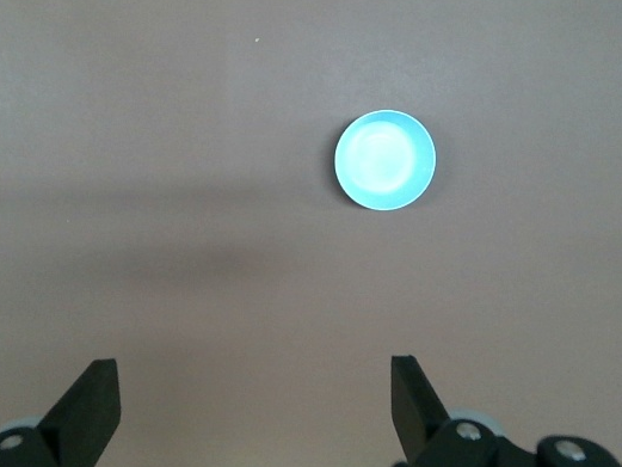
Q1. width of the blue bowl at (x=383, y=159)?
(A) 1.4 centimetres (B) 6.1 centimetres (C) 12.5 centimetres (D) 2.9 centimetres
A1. C

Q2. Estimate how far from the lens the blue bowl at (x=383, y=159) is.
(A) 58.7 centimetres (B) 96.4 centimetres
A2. A

